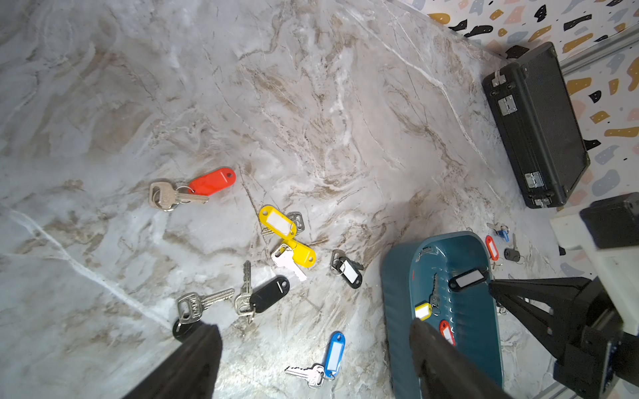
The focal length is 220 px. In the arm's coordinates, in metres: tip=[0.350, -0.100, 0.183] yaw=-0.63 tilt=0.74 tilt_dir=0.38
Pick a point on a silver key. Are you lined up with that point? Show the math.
Silver key: at (311, 374)
Spot straight below the gripper: (248, 278)
Gap right in the picture ≈ 0.078 m
Gap up in the picture ≈ -0.110 m
Picture right, in the arm's axes = (cos(yaw), sin(yaw)) = (cos(-0.63), sin(-0.63)) = (0.808, -0.589)
Picture up, in the arm's axes = (-sin(yaw), cos(yaw)) = (0.589, 0.808)
Move = gap right × picture right + gap up × picture up = 0.078 × (0.808, -0.589) + (-0.110) × (0.589, 0.808) = (-0.002, -0.135) m
Target = tip + move = (0.350, -0.100) + (-0.002, -0.135) = (0.348, -0.235) m
Distance to move = √((-0.002)² + (-0.135)²) = 0.135 m
Lined up (within 0.02 m)? 0.135 ≥ 0.02, so no
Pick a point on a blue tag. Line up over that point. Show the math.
Blue tag: at (338, 341)
Spot straight below the gripper: (248, 278)
Gap right in the picture ≈ 0.113 m
Gap up in the picture ≈ -0.080 m
Picture right, in the arm's axes = (cos(yaw), sin(yaw)) = (cos(-0.63), sin(-0.63)) = (0.808, -0.589)
Picture up, in the arm's axes = (-sin(yaw), cos(yaw)) = (0.589, 0.808)
Move = gap right × picture right + gap up × picture up = 0.113 × (0.808, -0.589) + (-0.080) × (0.589, 0.808) = (0.044, -0.131) m
Target = tip + move = (0.350, -0.100) + (0.044, -0.131) = (0.394, -0.231) m
Distance to move = √(0.044² + (-0.131)²) = 0.138 m
Lined up to begin with (within 0.02 m)? 0.138 ≥ 0.02, so no
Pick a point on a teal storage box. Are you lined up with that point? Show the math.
Teal storage box: at (453, 252)
Spot straight below the gripper: (248, 278)
Gap right in the picture ≈ 0.319 m
Gap up in the picture ≈ 0.019 m
Picture right, in the arm's axes = (cos(yaw), sin(yaw)) = (cos(-0.63), sin(-0.63)) = (0.808, -0.589)
Picture up, in the arm's axes = (-sin(yaw), cos(yaw)) = (0.589, 0.808)
Move = gap right × picture right + gap up × picture up = 0.319 × (0.808, -0.589) + 0.019 × (0.589, 0.808) = (0.269, -0.173) m
Target = tip + move = (0.350, -0.100) + (0.269, -0.173) = (0.619, -0.273) m
Distance to move = √(0.269² + (-0.173)²) = 0.320 m
Lined up (within 0.02 m)? 0.320 ≥ 0.02, so no
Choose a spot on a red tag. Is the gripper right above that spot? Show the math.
Red tag: at (214, 182)
Spot straight below the gripper: (248, 278)
Gap right in the picture ≈ -0.040 m
Gap up in the picture ≈ 0.096 m
Picture right, in the arm's axes = (cos(yaw), sin(yaw)) = (cos(-0.63), sin(-0.63)) = (0.808, -0.589)
Picture up, in the arm's axes = (-sin(yaw), cos(yaw)) = (0.589, 0.808)
Move = gap right × picture right + gap up × picture up = -0.040 × (0.808, -0.589) + 0.096 × (0.589, 0.808) = (0.024, 0.101) m
Target = tip + move = (0.350, -0.100) + (0.024, 0.101) = (0.374, 0.001) m
Distance to move = √(0.024² + 0.101²) = 0.104 m
Lined up (within 0.02 m)? 0.104 ≥ 0.02, so no
